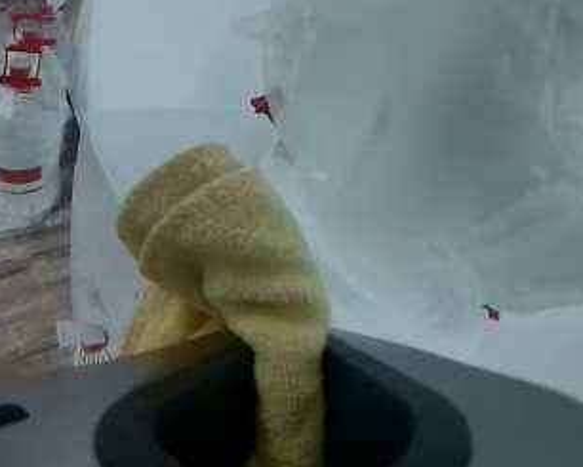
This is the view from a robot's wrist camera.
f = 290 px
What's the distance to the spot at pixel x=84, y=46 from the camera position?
Approximately 84.6 cm.
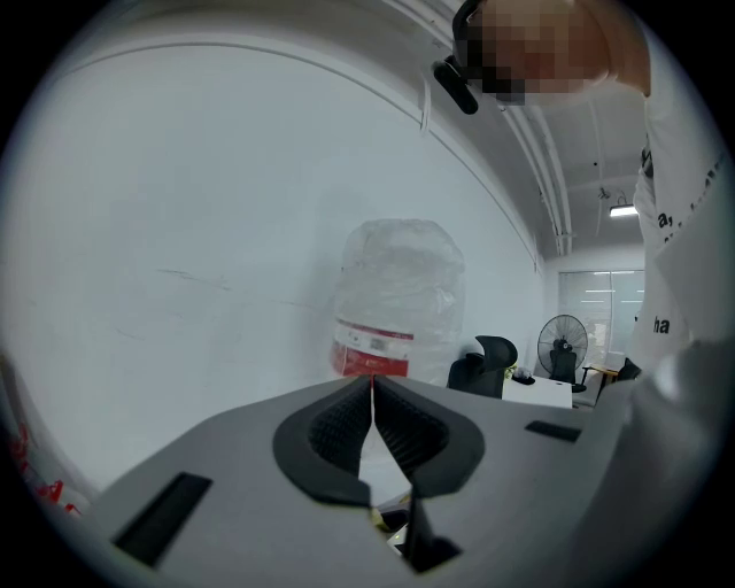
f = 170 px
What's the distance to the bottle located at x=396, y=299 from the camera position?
Approximately 24.5 cm.
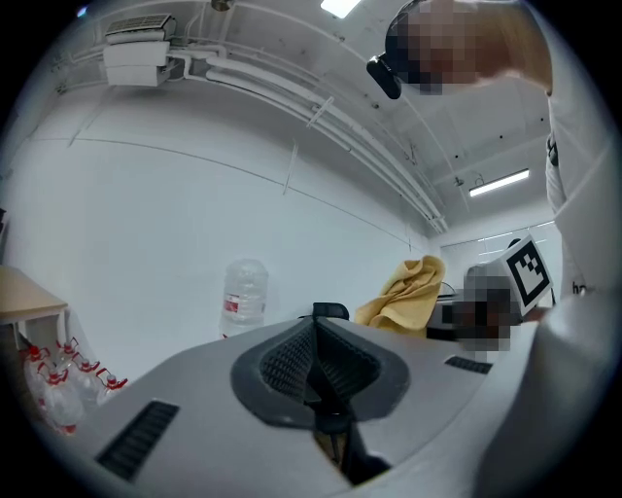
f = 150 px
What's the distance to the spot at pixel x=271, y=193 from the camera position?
Approximately 117.8 cm.
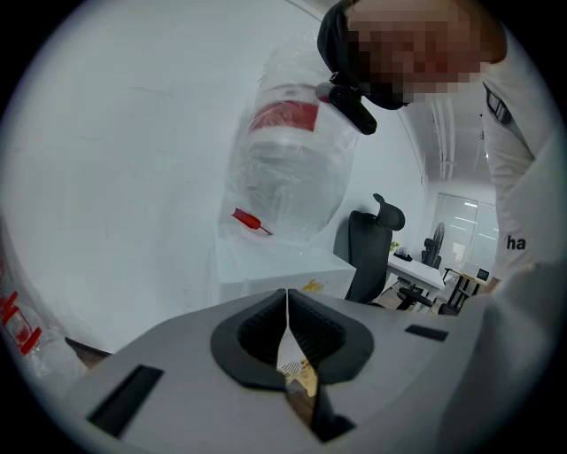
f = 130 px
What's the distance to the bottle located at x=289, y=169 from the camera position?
Approximately 19.0 cm.
